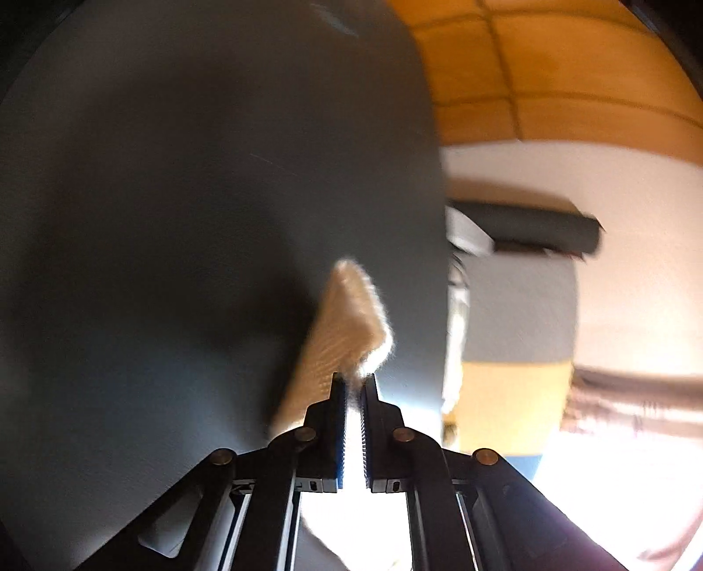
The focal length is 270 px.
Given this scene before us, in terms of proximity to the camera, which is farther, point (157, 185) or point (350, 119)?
point (350, 119)

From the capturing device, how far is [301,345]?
0.162m

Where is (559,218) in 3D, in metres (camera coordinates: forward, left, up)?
(0.737, -0.766, 0.327)

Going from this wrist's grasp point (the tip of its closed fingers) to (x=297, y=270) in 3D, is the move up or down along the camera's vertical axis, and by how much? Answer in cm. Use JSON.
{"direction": "up", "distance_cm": 5.6}

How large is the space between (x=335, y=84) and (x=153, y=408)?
250mm

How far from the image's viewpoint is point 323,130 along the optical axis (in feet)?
0.526

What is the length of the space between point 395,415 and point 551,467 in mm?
1570

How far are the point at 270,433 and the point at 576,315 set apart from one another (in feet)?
3.373

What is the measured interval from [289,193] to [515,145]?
1231 mm

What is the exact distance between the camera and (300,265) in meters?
0.156

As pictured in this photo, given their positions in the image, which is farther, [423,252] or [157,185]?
[423,252]

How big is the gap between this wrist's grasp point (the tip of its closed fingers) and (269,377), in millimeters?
46

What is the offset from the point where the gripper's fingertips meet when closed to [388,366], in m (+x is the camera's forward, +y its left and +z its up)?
(0.119, -0.036, -0.021)

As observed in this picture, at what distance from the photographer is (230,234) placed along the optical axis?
0.116 m

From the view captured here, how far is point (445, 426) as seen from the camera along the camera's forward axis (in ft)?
2.973

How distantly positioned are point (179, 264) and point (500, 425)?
1.063 meters

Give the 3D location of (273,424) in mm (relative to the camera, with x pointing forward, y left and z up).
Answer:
(145, 45, -69)

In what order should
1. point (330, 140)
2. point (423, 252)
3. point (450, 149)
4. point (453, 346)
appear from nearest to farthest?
1. point (330, 140)
2. point (423, 252)
3. point (453, 346)
4. point (450, 149)

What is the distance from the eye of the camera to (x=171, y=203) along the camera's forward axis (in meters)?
0.090

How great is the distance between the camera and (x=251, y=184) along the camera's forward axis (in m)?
0.122

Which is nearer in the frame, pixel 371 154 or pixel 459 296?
pixel 371 154

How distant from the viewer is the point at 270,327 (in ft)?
0.467

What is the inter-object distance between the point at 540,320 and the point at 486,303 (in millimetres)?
209

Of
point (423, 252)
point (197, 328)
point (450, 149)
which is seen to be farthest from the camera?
point (450, 149)

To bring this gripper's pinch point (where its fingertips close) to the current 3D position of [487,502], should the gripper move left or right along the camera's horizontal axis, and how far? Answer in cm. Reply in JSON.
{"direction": "right", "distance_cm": 3.5}

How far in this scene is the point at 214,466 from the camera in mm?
61

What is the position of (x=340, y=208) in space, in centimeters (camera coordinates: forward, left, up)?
(18.1, 0.7, 6.9)
